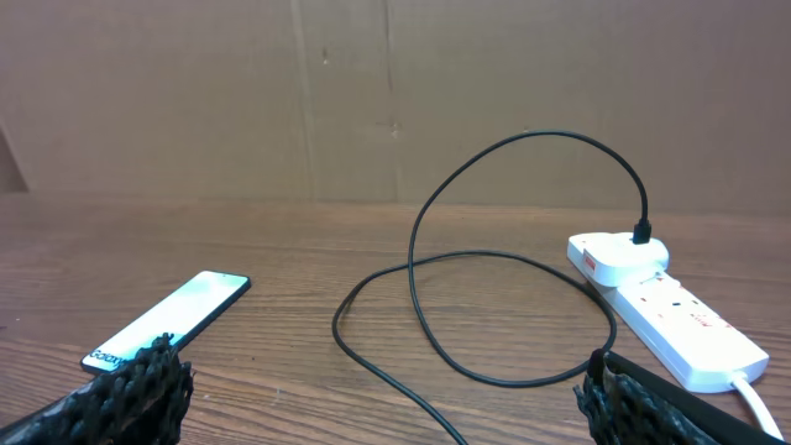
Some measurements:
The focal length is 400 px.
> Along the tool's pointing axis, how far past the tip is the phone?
26.2cm
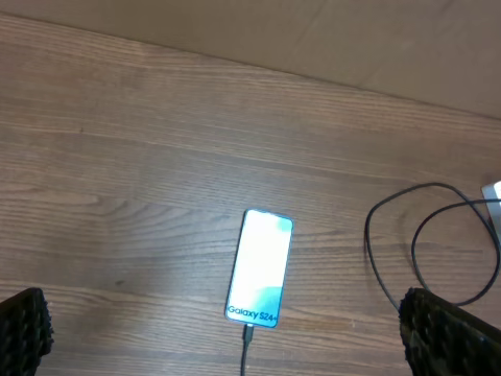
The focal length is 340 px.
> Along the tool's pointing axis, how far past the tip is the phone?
32.8cm
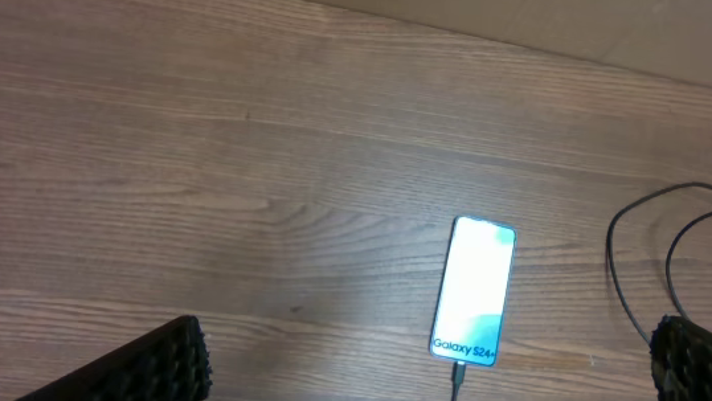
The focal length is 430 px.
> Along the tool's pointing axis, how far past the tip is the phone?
32.8cm
